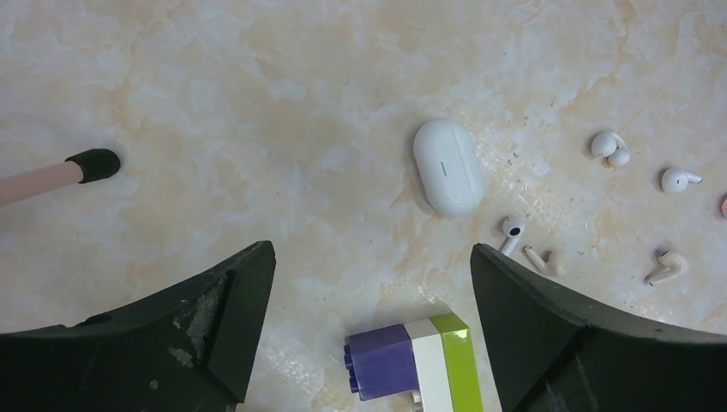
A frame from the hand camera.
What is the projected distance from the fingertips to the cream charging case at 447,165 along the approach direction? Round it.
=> roughly 10 cm
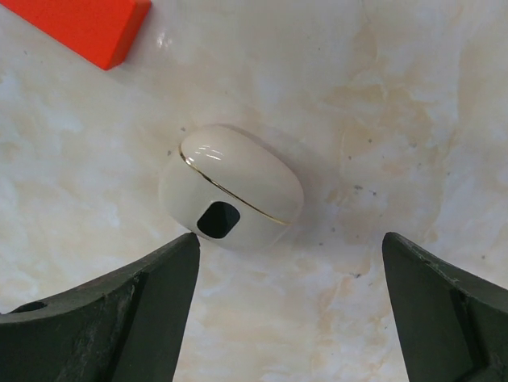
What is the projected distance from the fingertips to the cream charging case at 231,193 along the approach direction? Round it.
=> roughly 1 cm
